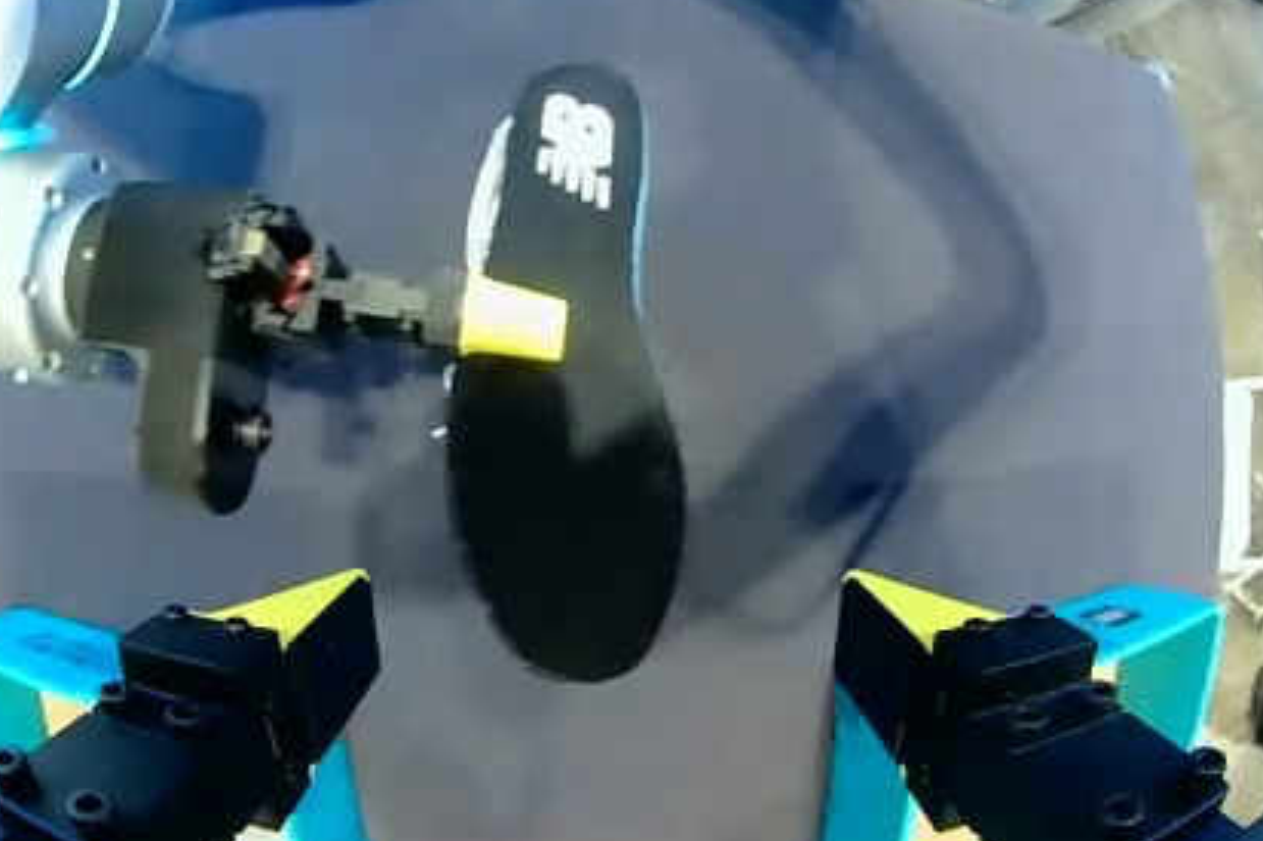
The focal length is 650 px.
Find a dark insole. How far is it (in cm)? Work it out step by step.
Location: (564, 460)
Edge pixels: (450, 389), (651, 366)
Apparent span = √((651 - 450)² + (389 - 366)²) = 202 px
Actual span ≈ 7.4 cm
Distance from the camera = focal length · actual span / apparent span = 650 · 7.4 / 202 = 23.8 cm
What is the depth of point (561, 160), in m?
0.261
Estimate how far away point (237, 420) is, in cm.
19.7
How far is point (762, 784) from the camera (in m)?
0.438
